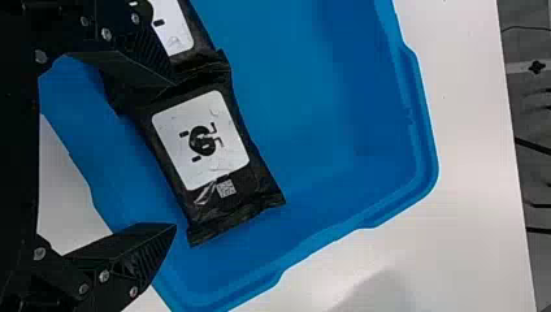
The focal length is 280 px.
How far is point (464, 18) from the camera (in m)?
0.30
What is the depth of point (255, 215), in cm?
25.4
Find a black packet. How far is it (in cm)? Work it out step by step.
Position in the image: (190, 124)
Opposite edges: (163, 171), (246, 130)
Size in the image = √((246 - 163)² + (171 - 130)²) = 93 px
Physical size ≈ 7.3 cm
Distance from the camera = focal length · physical size / size in the image = 280 · 7.3 / 93 = 22.0 cm
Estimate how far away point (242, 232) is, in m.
0.26
